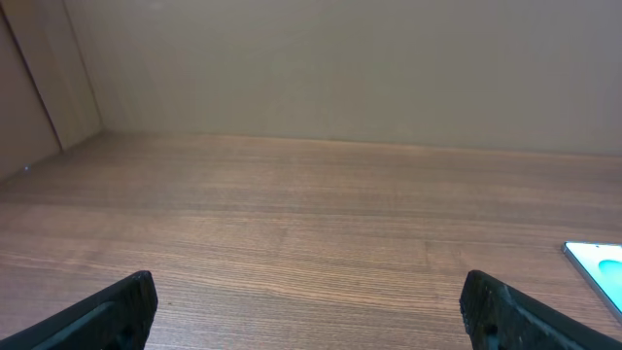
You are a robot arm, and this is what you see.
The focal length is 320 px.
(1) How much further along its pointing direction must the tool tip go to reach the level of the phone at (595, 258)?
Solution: Something like 196 mm.
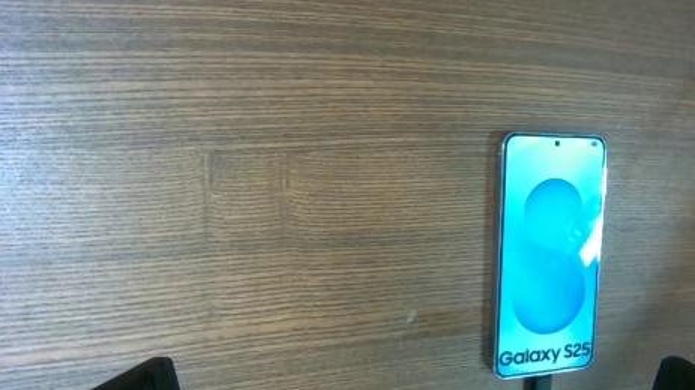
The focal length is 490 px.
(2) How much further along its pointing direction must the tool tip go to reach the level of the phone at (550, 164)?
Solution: Something like 199 mm.
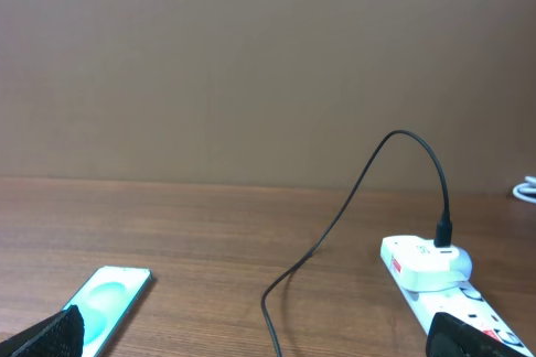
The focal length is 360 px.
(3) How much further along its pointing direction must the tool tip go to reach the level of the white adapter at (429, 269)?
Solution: Something like 204 mm.
